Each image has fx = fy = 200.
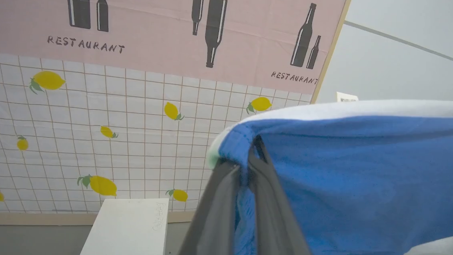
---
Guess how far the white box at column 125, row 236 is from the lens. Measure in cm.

Roughly 59.4 centimeters

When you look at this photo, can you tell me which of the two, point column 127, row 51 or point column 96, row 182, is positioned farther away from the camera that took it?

Point column 96, row 182

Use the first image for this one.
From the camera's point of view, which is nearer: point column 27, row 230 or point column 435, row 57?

Point column 27, row 230

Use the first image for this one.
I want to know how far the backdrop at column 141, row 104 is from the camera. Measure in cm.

Roughly 56.2 centimeters

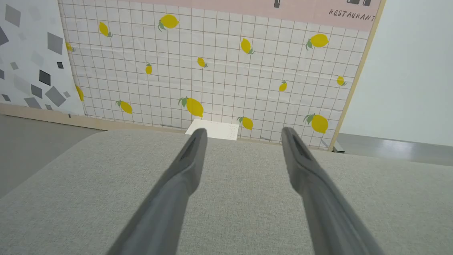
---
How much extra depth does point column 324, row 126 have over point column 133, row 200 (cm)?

Roughly 60.8 centimeters

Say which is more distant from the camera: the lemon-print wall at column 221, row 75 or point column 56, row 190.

The lemon-print wall at column 221, row 75

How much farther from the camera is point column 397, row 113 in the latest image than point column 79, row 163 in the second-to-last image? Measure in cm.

37.4 centimeters

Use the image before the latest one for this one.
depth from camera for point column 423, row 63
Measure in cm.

Roughly 89.3 centimeters

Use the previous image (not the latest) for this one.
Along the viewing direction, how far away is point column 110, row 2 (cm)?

Roughly 43.8 centimeters

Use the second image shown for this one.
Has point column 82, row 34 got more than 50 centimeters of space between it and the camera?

Yes

